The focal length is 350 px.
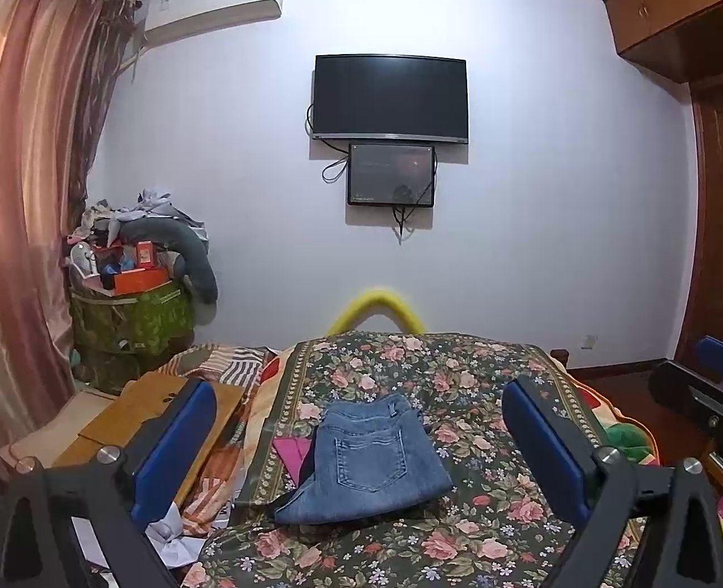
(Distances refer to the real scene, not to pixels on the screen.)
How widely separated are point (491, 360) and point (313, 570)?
696 mm

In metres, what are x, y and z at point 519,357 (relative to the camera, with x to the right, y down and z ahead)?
(0.439, 0.176, 0.879)

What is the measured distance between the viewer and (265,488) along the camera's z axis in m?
0.51

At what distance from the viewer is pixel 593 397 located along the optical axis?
664 mm

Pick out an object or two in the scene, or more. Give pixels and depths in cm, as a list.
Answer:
- pink cloth (293,453): 60.4 cm
- cluttered green bin (130,315): 129.4 cm
- wall TV (390,97): 140.6 cm
- floral bedspread (414,568): 30.5 cm

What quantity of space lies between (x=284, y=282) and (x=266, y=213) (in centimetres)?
36.1

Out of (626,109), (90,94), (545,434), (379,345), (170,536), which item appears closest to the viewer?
(545,434)

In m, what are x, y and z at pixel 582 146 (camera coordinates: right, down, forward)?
(1.210, -0.797, 1.477)

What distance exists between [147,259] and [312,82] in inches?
45.10

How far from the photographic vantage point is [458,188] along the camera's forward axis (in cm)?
157.7

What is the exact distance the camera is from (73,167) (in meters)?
1.27

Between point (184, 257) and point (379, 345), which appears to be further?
point (184, 257)

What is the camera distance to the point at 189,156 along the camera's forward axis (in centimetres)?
155.7

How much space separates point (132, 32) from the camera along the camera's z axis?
51.07 inches

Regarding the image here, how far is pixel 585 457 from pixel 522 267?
1.77 metres

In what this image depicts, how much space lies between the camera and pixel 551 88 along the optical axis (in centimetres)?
140.3

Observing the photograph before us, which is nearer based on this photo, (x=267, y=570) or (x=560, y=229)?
(x=267, y=570)

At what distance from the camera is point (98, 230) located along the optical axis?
1418mm
